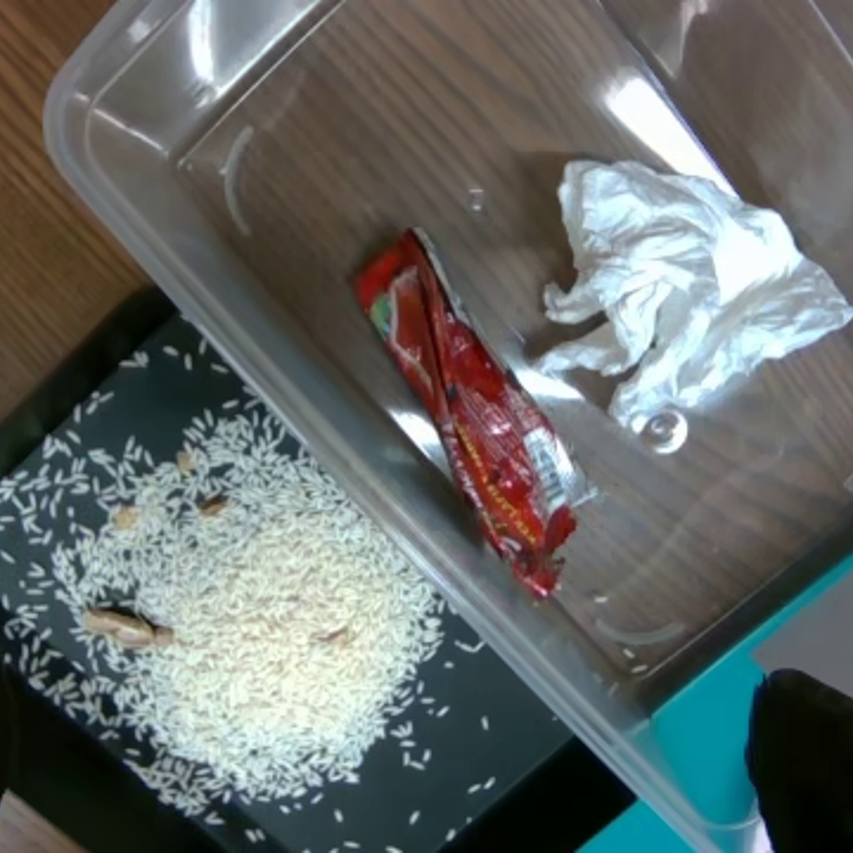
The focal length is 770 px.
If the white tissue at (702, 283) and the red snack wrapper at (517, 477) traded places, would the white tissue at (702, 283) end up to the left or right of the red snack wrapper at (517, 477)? Left
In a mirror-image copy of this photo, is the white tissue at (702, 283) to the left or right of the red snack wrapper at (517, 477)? Left
